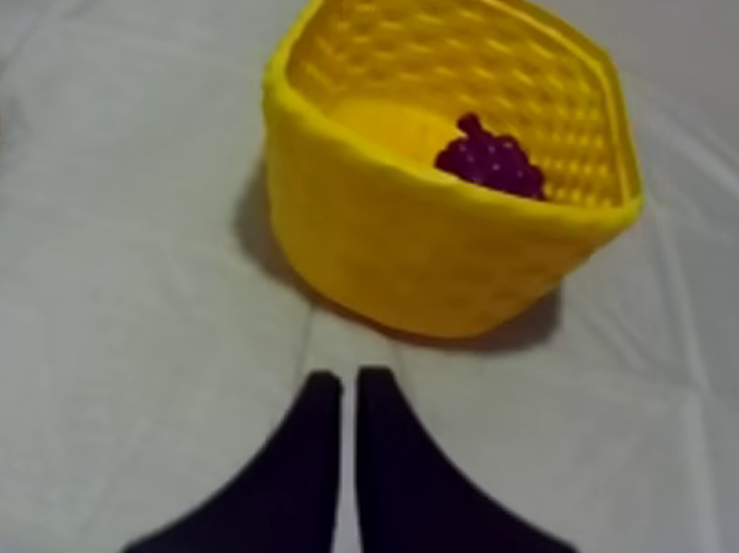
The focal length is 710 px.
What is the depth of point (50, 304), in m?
0.298
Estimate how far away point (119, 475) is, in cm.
25.4
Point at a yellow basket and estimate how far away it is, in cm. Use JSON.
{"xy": [417, 48], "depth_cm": 45.5}
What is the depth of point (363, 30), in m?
0.437
